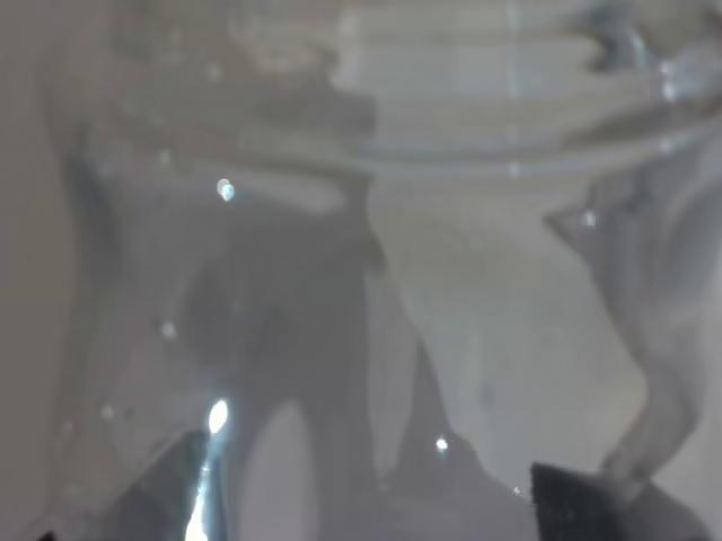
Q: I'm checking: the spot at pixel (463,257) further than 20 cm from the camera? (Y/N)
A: Y
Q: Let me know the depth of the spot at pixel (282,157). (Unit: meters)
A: I'd say 0.263 m.
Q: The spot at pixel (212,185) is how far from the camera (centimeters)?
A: About 26.2 cm from the camera.
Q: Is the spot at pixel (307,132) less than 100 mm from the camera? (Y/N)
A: N
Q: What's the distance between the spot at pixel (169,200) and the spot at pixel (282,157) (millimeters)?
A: ~46 mm
